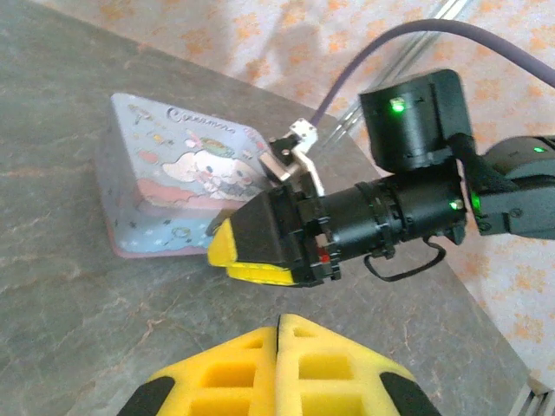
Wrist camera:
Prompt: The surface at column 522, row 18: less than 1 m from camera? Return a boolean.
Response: true

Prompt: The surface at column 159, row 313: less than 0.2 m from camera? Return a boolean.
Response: false

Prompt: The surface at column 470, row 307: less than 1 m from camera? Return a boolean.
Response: true

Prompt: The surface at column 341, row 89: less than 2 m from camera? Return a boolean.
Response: true

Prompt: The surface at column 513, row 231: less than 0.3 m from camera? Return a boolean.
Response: true

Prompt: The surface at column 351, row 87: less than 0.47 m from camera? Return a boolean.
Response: false

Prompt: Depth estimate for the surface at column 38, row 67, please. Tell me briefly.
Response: In this image, the depth of the surface at column 38, row 67 is roughly 0.370 m.

